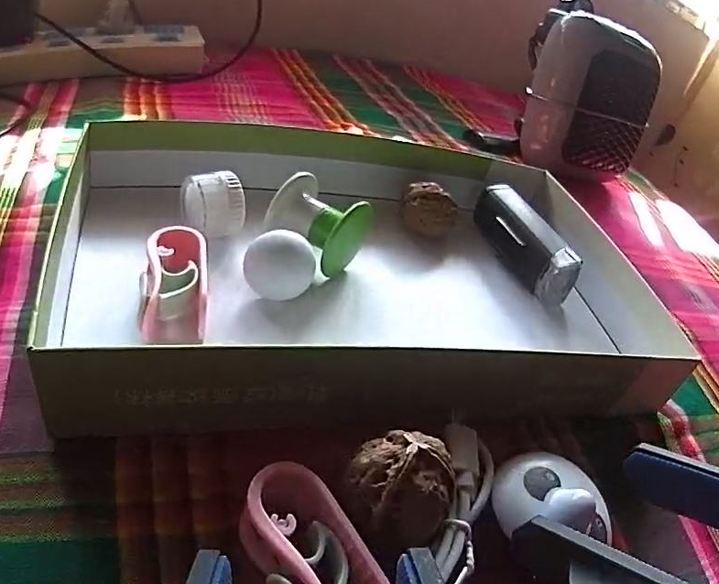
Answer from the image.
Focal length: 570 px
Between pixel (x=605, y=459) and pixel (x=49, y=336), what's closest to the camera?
pixel (x=49, y=336)
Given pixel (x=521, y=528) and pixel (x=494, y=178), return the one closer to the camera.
pixel (x=521, y=528)
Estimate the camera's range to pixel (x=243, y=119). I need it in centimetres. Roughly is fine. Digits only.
35
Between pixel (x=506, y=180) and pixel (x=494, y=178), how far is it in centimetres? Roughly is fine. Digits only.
1
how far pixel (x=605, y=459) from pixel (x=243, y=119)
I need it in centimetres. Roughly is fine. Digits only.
28
